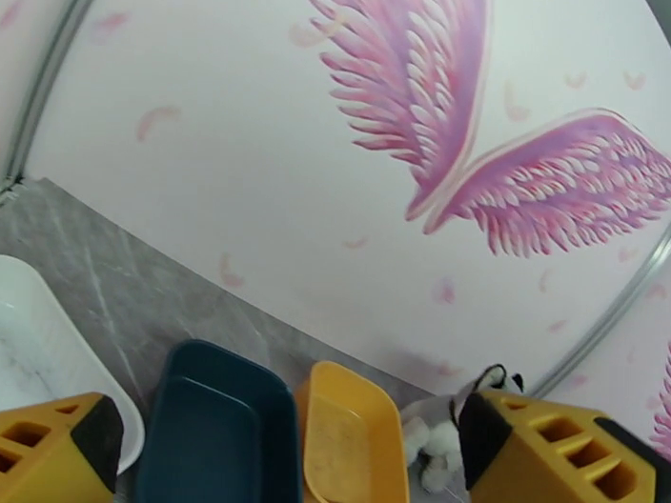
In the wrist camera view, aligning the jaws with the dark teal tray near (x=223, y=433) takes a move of 8.3 cm to the left and 32.1 cm down.
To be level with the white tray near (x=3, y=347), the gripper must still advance 15.9 cm.
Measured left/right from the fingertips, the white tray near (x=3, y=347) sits 29.8 cm to the left.
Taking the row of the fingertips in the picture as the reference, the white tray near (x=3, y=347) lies above it.
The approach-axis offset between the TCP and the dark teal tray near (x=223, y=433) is 19.5 cm.
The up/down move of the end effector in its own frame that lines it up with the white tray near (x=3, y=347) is 17.0 cm down.
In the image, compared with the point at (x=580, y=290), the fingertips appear lower.
